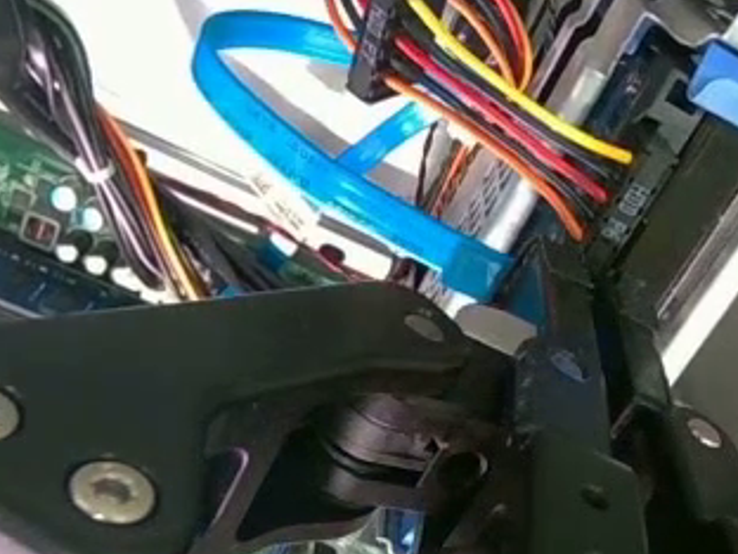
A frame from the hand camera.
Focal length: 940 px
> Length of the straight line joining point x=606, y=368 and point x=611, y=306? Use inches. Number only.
0.6
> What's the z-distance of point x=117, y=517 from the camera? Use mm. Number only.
72
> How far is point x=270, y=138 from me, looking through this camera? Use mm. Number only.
167
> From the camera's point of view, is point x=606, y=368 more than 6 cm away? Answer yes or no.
yes
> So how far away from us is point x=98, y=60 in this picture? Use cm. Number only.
31.6
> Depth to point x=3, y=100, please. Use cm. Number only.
23.4
